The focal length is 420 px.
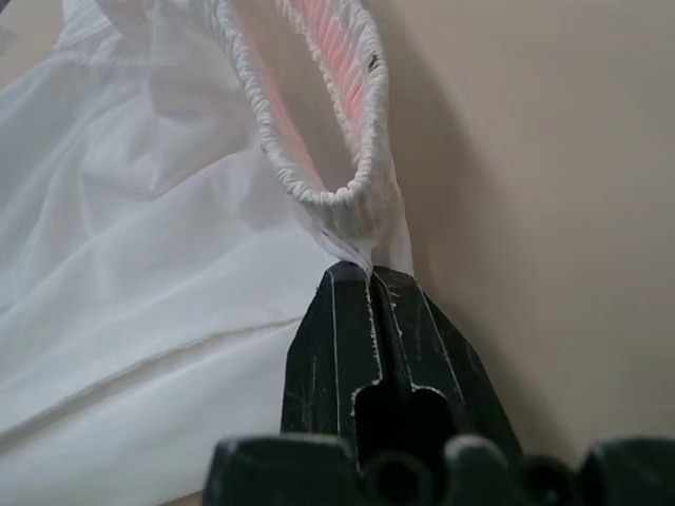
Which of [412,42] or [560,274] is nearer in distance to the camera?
[560,274]

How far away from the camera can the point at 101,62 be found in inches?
8.06

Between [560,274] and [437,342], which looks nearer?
[437,342]

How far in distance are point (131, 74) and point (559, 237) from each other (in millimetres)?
188

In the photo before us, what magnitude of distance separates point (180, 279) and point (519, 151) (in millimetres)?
106

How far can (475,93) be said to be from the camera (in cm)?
10.9

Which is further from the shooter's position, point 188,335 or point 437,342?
point 188,335

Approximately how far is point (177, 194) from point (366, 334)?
0.10 meters

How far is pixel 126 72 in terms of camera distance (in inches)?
7.55

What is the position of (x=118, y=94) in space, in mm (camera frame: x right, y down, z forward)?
(-100, -74, 193)

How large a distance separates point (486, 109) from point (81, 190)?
16.5 centimetres

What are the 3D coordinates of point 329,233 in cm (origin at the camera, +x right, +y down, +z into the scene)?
(-0.1, -0.4, 8.2)

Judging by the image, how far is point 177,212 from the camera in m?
0.14

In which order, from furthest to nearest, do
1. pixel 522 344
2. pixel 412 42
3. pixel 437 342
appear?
pixel 412 42 → pixel 522 344 → pixel 437 342

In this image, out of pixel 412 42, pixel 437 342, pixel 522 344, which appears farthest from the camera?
pixel 412 42

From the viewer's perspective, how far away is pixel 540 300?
0.09 metres

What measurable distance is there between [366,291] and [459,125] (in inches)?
2.39

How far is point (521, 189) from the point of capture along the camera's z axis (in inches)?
3.79

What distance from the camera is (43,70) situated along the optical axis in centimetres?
22.6

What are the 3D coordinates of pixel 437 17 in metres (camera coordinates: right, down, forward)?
(0.030, -0.068, 0.119)

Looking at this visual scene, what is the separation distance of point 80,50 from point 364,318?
234 mm

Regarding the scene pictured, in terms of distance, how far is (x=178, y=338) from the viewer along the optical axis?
0.12 metres

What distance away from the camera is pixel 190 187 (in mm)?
141
